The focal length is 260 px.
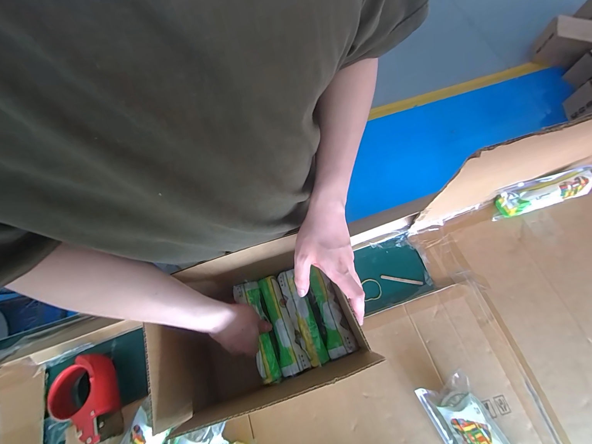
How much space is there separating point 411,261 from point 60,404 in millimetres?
676

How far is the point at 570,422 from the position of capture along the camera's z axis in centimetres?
43.6

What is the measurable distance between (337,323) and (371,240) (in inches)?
7.54

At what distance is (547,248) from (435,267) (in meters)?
0.23

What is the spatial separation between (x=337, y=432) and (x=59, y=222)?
1.622 ft

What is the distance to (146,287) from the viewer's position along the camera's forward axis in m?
0.29

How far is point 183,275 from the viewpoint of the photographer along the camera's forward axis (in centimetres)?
36.6

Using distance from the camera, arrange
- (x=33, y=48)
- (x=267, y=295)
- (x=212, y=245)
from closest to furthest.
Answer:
(x=33, y=48), (x=212, y=245), (x=267, y=295)

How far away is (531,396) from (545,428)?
0.05 m

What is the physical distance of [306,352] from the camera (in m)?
0.44

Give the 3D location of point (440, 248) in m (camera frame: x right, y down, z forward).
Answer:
(0.297, 0.053, 0.536)

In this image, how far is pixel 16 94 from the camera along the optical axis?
0.372 feet

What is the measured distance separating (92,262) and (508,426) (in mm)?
655

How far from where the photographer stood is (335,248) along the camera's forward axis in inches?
12.97

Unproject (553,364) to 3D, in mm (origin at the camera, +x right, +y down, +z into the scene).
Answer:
(454, 251, 460)

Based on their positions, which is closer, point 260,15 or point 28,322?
point 260,15

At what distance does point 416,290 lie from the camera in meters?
0.52

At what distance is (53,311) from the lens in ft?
3.79

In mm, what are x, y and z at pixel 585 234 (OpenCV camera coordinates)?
(585, 26, 529)

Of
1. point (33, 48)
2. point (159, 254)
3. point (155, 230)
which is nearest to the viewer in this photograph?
point (33, 48)

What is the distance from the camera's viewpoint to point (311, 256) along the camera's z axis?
326mm

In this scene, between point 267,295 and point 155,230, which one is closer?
point 155,230

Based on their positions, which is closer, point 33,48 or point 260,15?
point 33,48
